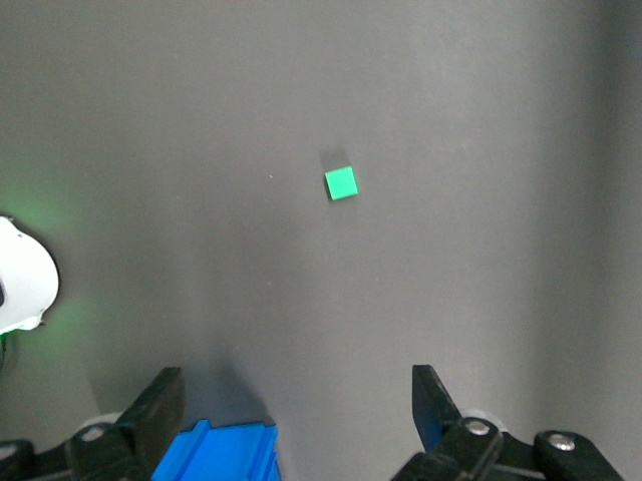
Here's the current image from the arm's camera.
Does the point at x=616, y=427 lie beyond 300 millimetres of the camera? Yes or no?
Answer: Yes
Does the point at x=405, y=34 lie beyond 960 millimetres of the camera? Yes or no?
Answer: No
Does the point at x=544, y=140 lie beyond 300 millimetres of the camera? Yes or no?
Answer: Yes
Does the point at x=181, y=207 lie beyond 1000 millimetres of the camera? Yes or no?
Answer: No
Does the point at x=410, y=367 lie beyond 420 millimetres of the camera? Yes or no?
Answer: Yes
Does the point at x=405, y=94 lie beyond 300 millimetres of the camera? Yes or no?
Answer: Yes
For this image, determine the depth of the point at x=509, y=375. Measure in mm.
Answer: 588 millimetres
